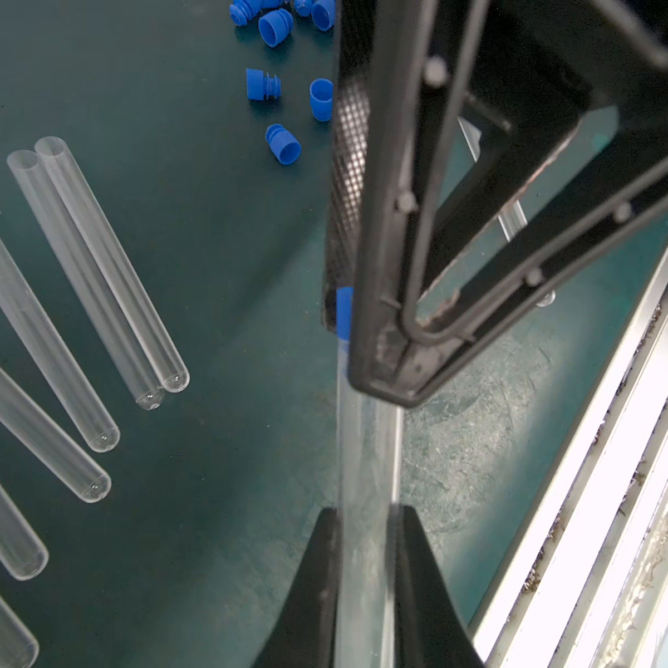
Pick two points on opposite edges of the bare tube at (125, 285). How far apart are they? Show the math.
True span ≈ 15.9 cm
Opposite edges: (45, 137), (182, 389)
Span in pixels = √((182 − 45)² + (389 − 137)²) = 287 px
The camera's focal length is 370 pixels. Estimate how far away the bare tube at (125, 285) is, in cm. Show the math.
Distance = focal length × true span / span in pixels = 370 × 15.9 / 287 = 20.5 cm
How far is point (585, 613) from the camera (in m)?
0.200
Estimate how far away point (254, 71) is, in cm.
22.4
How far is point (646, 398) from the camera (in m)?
0.229
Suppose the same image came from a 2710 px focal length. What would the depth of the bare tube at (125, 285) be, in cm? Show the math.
Distance = focal length × true span / span in pixels = 2710 × 15.9 / 287 = 150.1 cm
